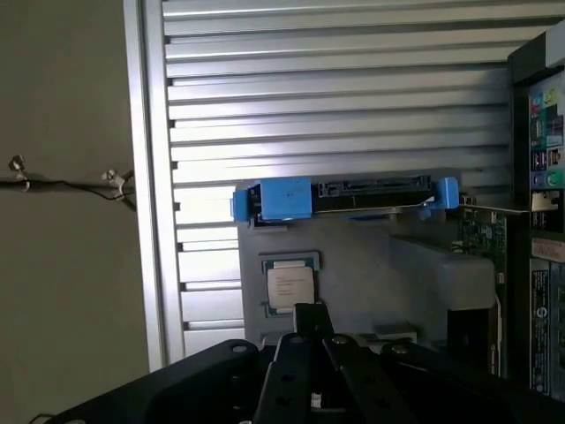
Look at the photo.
Operator: What's the distance to the point at <493, 118> from the camera position? [mm] Answer in a sentence.
Robot: The depth is 330 mm.
Operator: camera distance: the point at <124, 107> less than the point at <412, 64>? Write 1 for yes and 0 for no.
Robot: 0
Operator: What's the distance from my viewpoint to the point at <103, 183>? [mm] Tell me briefly.
Robot: 1148 mm from the camera.
Operator: Which has the larger depth value, the point at <536, 248> or the point at <117, 176>? Answer in a sentence.
Robot: The point at <117, 176> is more distant.
Operator: Determine whether the point at <131, 314> is located at a distance greater than 580 mm from the camera. Write 1 for yes and 0 for no.
Robot: 1
Operator: What's the 3D distance the point at <103, 183> to the point at <117, 176>? [mm] Tell me briefly.
Robot: Best guess: 54 mm.
Operator: Length of the straight line joining the point at <493, 118> and the point at <412, 64>? [mm] Tell me briefly.
Robot: 93 mm or so.
Operator: If you stretched a string from the point at <124, 107> straight to the point at <131, 314>, how long would it be? [mm] Tell me briefly.
Robot: About 693 mm.
